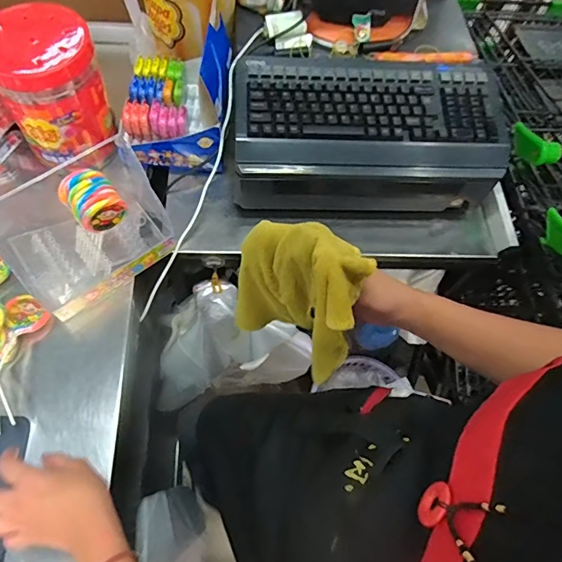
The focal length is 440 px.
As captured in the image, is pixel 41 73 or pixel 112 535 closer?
pixel 112 535

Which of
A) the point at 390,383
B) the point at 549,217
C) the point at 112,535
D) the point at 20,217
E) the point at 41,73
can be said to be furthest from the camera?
the point at 390,383

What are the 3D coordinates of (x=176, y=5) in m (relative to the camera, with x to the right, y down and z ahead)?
(-0.169, -0.442, 0.692)

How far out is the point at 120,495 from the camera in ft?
2.11

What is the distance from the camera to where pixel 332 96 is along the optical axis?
657mm

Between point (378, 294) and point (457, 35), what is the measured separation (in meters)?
0.68

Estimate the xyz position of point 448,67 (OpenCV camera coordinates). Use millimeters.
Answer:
(257, -329, 697)

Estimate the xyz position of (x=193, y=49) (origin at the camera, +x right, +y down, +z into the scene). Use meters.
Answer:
(-0.156, -0.406, 0.759)

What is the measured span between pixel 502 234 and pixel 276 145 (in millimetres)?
399

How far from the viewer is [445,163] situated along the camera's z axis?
664mm

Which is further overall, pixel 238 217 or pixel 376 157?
pixel 238 217

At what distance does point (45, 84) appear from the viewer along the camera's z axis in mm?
582

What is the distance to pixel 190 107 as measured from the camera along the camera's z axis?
0.75 meters

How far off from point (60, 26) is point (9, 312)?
0.40 m

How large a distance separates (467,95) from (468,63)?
0.218ft

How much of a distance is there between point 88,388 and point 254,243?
331 mm

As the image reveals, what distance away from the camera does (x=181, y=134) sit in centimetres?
68.8

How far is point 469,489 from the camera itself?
24.9cm

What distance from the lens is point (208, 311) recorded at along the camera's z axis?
77.7 centimetres

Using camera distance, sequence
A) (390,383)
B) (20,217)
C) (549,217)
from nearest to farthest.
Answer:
(549,217) → (20,217) → (390,383)

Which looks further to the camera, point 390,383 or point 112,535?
point 390,383

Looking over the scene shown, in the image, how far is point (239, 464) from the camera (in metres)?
0.61

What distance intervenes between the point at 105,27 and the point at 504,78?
2.648ft
